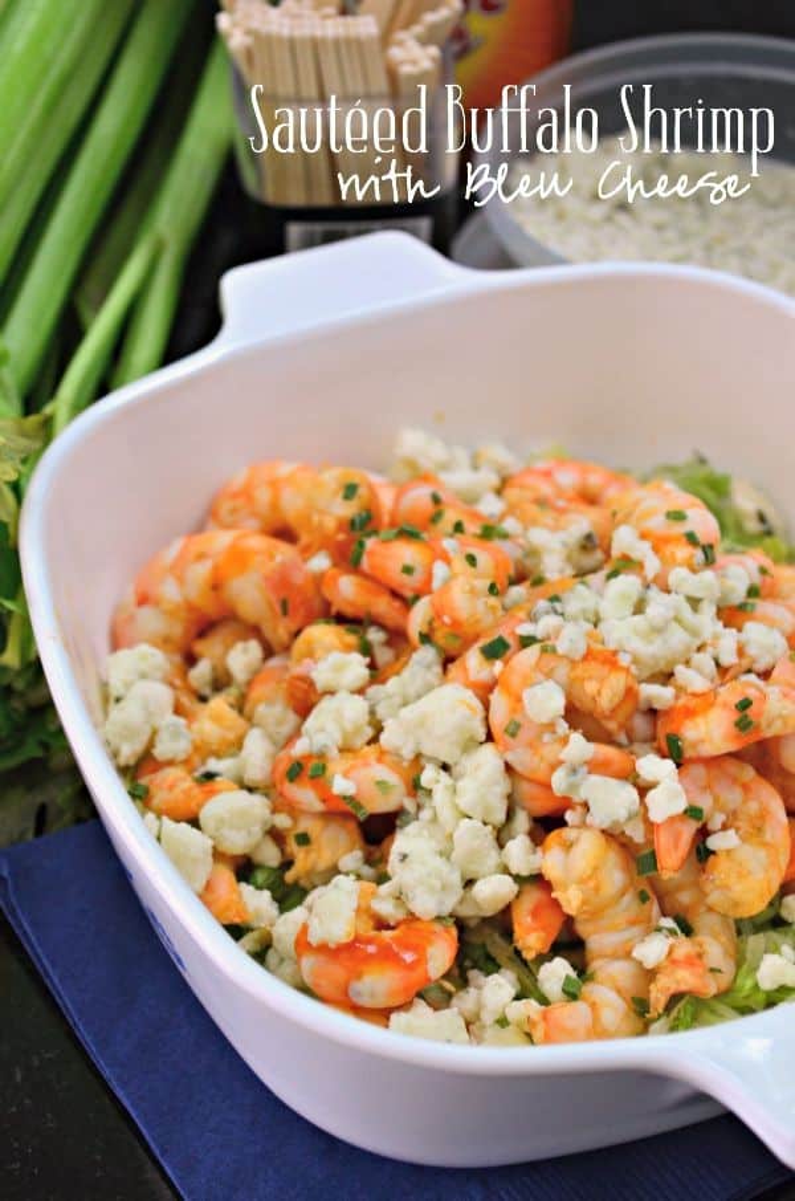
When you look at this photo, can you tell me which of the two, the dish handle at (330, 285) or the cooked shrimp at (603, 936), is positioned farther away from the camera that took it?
The dish handle.
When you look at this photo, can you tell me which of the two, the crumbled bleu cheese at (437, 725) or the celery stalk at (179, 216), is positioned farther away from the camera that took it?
The celery stalk.
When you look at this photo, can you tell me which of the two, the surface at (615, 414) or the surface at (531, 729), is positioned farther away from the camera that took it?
The surface at (615, 414).
